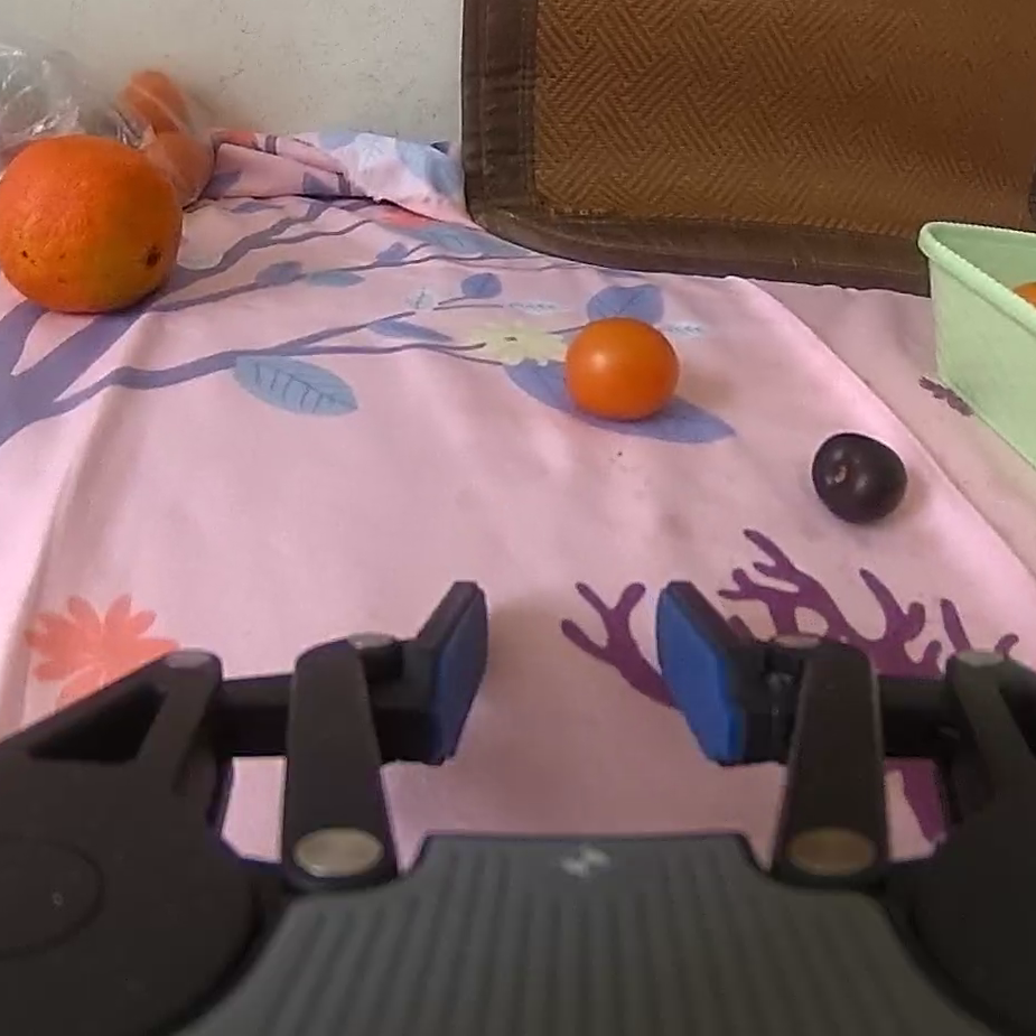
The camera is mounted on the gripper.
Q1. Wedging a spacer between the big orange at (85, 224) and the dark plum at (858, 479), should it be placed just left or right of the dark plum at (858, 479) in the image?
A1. left

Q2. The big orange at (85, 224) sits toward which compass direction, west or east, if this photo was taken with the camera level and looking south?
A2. east

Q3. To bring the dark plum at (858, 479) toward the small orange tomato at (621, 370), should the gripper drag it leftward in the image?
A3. yes

